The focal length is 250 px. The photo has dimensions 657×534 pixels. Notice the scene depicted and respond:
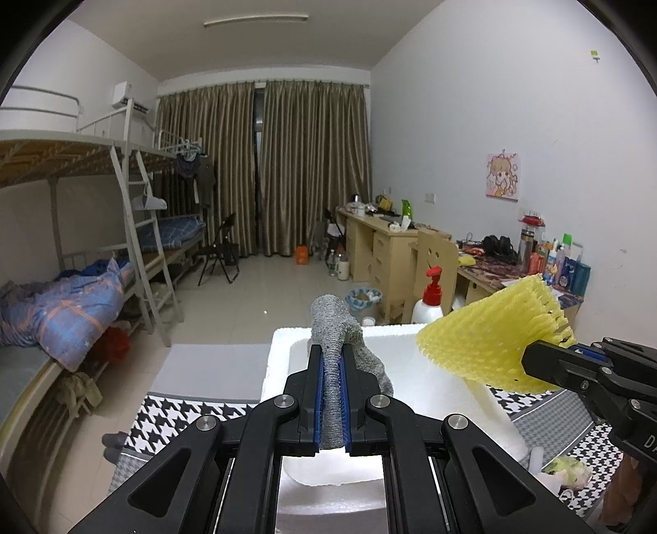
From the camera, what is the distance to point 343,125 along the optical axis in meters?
3.24

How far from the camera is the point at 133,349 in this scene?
145.5 centimetres

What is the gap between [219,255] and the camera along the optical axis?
9.552ft

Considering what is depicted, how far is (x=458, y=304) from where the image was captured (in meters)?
1.09

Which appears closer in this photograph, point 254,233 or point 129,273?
point 129,273

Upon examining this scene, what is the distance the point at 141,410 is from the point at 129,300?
2.02 meters

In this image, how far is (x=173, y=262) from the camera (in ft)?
8.78

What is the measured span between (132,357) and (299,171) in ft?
10.37

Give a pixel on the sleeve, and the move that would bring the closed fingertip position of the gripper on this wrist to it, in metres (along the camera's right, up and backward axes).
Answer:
(492,333), offset (0.081, 0.011, 0.025)

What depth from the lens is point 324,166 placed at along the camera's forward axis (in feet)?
11.39

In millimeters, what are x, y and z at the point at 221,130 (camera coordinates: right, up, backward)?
(-1591, 2252, -2920)

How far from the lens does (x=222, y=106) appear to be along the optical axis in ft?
9.09

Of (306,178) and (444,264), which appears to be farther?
(306,178)

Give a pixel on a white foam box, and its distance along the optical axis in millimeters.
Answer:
[415,386], 252 millimeters

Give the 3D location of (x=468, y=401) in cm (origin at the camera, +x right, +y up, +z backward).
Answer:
(11.7, -9.7, -17.5)

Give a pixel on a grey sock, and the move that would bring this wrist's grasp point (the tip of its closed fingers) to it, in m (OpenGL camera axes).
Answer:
(334, 328), offset (0.002, 0.015, 0.013)

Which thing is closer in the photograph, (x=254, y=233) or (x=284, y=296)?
(x=284, y=296)

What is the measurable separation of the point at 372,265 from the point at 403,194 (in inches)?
41.00

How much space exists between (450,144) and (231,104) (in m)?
3.06

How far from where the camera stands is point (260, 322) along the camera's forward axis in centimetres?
198.5

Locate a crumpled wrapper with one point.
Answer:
(568, 472)
